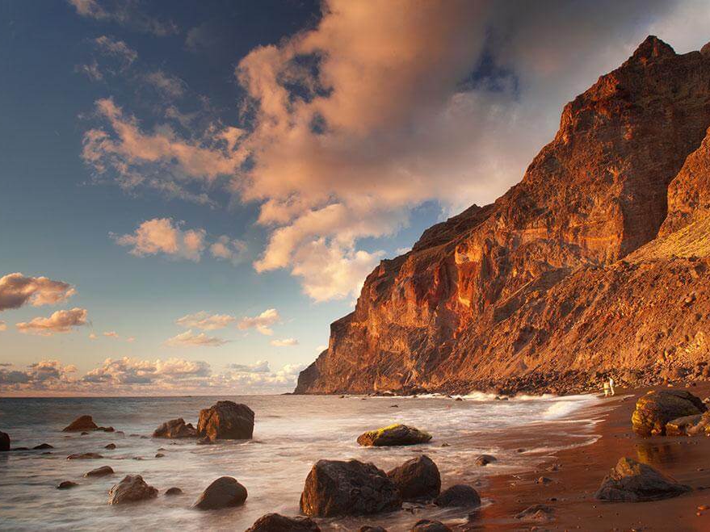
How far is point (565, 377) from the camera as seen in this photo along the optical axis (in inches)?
1709

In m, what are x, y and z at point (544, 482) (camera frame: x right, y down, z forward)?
(3.52, 4.01, 8.54)

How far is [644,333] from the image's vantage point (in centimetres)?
3957

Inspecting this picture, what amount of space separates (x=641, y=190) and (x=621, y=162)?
15.9ft

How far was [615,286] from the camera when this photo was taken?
48087 mm

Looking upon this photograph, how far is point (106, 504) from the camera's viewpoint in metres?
10.5

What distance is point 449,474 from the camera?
11.1 meters

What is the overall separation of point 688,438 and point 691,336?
29.2 m

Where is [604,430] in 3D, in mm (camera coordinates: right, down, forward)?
(8012, 5286, 14749)

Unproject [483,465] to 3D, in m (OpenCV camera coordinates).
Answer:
(3.22, 4.99, 11.57)

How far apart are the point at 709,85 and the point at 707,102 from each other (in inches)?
117

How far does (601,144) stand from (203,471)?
2527 inches

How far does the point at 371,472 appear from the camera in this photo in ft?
28.9

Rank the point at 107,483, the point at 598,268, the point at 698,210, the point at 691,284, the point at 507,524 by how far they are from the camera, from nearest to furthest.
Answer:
the point at 507,524
the point at 107,483
the point at 691,284
the point at 698,210
the point at 598,268

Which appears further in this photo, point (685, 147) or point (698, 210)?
point (685, 147)

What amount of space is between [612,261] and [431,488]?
55125 mm

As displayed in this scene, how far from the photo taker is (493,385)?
52.7 m

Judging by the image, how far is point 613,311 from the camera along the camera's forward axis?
4552 cm

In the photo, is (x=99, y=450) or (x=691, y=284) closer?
(x=99, y=450)

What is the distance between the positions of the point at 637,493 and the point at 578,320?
48386mm

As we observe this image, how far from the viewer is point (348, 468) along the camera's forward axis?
885cm

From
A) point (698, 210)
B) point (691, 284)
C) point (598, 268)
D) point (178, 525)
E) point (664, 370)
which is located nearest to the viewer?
point (178, 525)

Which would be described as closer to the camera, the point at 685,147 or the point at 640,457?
the point at 640,457
